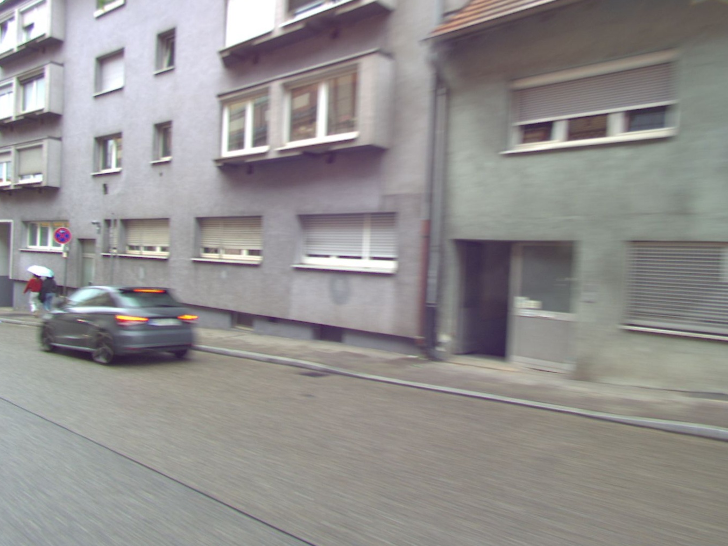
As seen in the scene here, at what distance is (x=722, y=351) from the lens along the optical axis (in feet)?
23.1

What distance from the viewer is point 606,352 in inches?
313

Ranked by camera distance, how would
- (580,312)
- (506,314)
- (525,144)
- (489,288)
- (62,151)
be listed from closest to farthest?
(580,312)
(525,144)
(489,288)
(506,314)
(62,151)

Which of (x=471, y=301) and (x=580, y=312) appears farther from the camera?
(x=471, y=301)

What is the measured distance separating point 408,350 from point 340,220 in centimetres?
326

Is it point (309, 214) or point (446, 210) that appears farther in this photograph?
point (309, 214)

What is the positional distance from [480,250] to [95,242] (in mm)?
14157

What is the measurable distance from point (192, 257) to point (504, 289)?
338 inches

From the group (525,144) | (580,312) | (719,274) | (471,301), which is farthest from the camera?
(471,301)

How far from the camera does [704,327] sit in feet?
23.7

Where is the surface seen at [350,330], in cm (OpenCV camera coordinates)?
(-29, 118, 1140)

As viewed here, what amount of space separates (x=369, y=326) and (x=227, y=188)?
19.3 ft

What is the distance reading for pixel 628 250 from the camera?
25.7ft

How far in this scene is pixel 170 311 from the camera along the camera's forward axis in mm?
8654

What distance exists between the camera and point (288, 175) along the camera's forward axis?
1266 centimetres

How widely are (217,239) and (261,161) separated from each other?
297 centimetres

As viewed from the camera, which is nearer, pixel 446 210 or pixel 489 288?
pixel 446 210

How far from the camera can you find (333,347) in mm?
11053

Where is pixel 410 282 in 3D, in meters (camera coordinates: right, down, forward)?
(0.89, 0.17, 10.29)

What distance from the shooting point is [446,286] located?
9788 mm

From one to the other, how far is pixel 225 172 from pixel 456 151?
22.9ft

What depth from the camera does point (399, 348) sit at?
10583mm

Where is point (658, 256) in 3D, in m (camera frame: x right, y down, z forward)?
(4.14, -0.23, 7.68)
